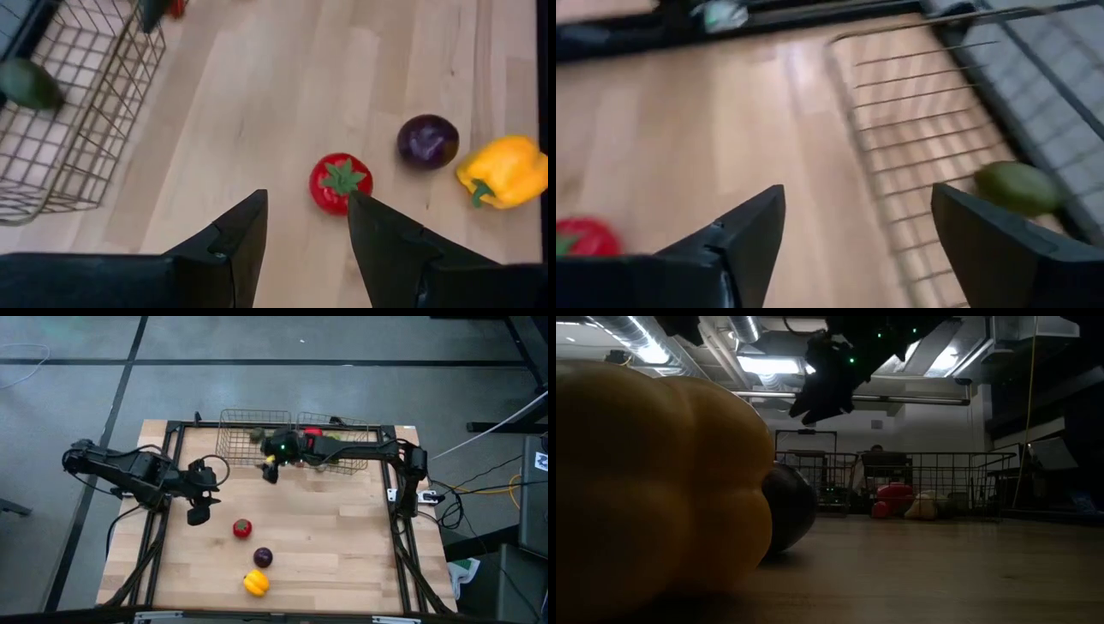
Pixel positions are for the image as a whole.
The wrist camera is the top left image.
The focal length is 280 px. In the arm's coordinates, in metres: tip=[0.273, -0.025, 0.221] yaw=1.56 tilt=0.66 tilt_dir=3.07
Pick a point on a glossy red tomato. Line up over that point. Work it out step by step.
Glossy red tomato: at (340, 181)
Where the gripper would land: (277, 232)
Gap right in the picture ~ 0.061 m
Gap up in the picture ~ 0.047 m
Picture right, in the arm's axes = (cos(yaw), sin(yaw)) = (cos(1.56), sin(1.56)) = (0.011, 1.000)
Picture up, in the arm's axes = (-sin(yaw), cos(yaw)) = (-1.000, 0.011)
Move = gap right * picture right + gap up * picture up = 0.061 * (0.011, 1.000) + 0.047 * (-1.000, 0.011) = (-0.046, 0.062) m
New position = tip + move = (0.273, -0.025) + (-0.046, 0.062) = (0.227, 0.037) m
Length of the move = sqrt((-0.046)**2 + 0.062**2) = 0.077 m
Lined up already (within 0.02 m)? 0.077 >= 0.02, so no
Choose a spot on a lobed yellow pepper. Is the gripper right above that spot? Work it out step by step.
Lobed yellow pepper: at (506, 172)
Where the gripper would land: (277, 232)
Gap right in the picture ~ 0.237 m
Gap up in the picture ~ 0.059 m
Picture right, in the arm's axes = (cos(yaw), sin(yaw)) = (cos(1.56), sin(1.56)) = (0.011, 1.000)
Picture up, in the arm's axes = (-sin(yaw), cos(yaw)) = (-1.000, 0.011)
Move = gap right * picture right + gap up * picture up = 0.237 * (0.011, 1.000) + 0.059 * (-1.000, 0.011) = (-0.056, 0.238) m
New position = tip + move = (0.273, -0.025) + (-0.056, 0.238) = (0.217, 0.213) m
Length of the move = sqrt((-0.056)**2 + 0.238**2) = 0.244 m
Lined up (within 0.02 m)? 0.244 >= 0.02, so no
